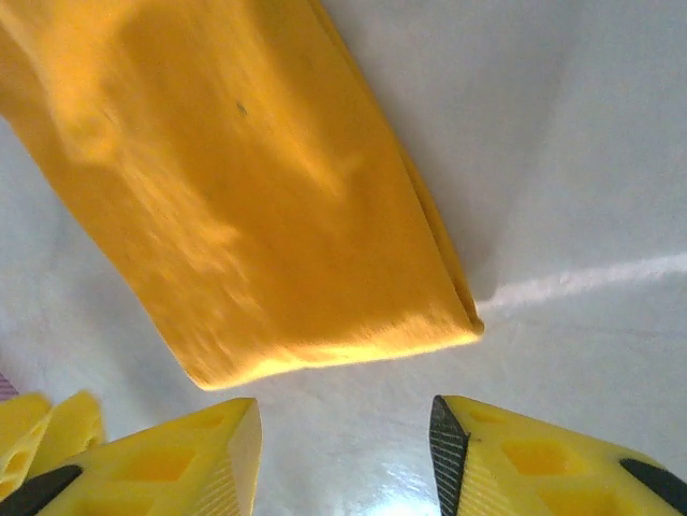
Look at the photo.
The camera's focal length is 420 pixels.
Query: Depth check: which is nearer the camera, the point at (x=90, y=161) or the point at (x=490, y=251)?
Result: the point at (x=490, y=251)
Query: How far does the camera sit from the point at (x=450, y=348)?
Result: 18.8 centimetres
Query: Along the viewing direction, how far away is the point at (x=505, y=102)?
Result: 12.7 centimetres
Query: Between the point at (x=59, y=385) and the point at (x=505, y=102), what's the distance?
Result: 55.5 centimetres
